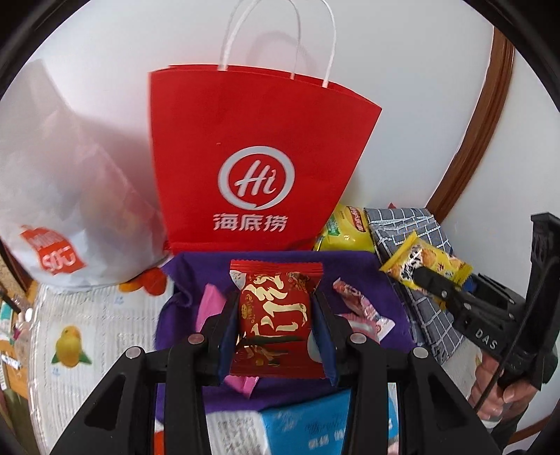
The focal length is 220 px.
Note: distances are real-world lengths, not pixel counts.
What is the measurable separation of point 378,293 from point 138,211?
1.268ft

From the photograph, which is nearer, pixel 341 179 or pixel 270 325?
pixel 270 325

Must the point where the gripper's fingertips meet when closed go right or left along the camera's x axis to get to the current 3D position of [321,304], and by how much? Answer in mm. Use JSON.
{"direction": "right", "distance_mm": 23}

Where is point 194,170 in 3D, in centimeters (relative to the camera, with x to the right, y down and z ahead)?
(-8.4, -7.5, 20.2)

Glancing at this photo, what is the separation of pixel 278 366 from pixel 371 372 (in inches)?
2.18

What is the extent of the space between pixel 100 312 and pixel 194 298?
0.494ft

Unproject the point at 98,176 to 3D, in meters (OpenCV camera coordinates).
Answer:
(-0.193, -0.073, 0.167)

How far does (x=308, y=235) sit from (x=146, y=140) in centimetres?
28.6

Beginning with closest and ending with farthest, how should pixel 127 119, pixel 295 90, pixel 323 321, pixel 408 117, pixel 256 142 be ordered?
pixel 323 321 < pixel 295 90 < pixel 256 142 < pixel 127 119 < pixel 408 117

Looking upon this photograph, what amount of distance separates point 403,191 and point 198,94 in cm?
52.3

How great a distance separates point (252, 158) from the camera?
20.7 centimetres

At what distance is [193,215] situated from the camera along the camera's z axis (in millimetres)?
247

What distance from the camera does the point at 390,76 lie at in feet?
0.818

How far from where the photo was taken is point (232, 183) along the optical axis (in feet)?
0.742

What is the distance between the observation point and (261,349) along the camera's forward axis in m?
0.097

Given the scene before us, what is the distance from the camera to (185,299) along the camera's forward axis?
0.821ft

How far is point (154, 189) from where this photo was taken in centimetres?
31.3

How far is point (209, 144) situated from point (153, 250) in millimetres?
184

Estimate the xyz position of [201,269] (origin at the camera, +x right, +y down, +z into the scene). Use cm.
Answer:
(-10.7, 3.8, 29.7)

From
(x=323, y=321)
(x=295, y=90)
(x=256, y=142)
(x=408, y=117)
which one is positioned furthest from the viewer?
(x=408, y=117)

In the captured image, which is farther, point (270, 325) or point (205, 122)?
point (205, 122)

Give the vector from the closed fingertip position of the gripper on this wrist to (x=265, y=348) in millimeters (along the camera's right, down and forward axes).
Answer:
(-5, 17, -34)

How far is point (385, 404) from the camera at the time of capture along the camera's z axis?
43mm

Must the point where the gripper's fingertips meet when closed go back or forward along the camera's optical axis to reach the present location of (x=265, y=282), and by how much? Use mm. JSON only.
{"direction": "back", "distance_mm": 20}

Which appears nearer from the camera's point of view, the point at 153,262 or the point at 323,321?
the point at 323,321

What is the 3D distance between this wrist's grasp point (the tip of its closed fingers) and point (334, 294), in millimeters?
222

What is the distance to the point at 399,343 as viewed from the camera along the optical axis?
0.864 ft
